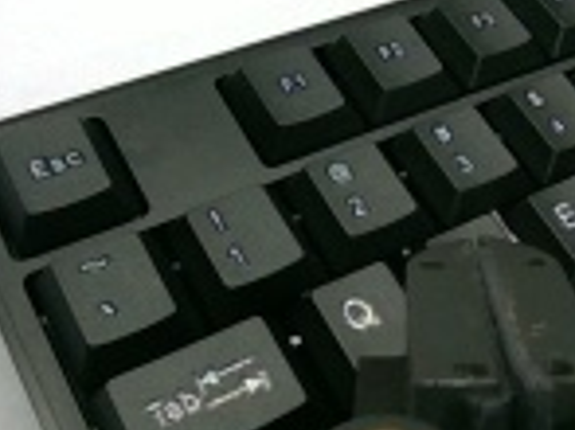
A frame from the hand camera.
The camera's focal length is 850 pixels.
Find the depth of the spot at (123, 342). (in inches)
About 4 inches.

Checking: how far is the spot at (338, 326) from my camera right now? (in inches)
About 4 inches.

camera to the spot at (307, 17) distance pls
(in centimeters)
About 17 centimeters.

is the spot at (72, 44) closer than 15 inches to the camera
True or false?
True.

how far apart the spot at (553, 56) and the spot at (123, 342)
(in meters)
About 0.09 meters.

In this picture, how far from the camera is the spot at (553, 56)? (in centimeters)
About 15 centimeters.

